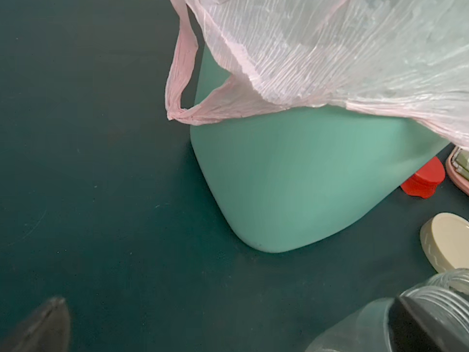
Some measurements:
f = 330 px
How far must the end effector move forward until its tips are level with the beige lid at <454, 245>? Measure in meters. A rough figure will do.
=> Something like 0.21 m.
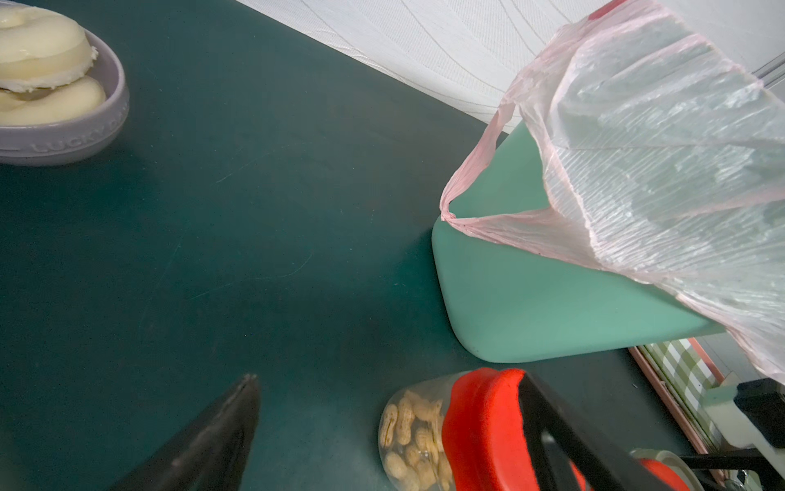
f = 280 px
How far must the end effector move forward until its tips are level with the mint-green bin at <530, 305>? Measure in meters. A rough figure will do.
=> Something like 0.11 m.
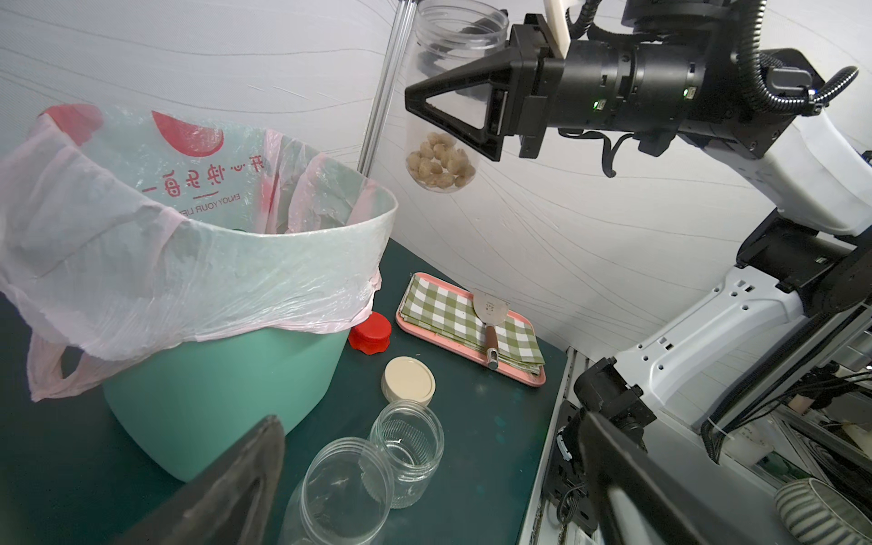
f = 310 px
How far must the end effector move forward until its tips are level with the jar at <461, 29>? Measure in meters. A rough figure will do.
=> Something like 0.18 m.
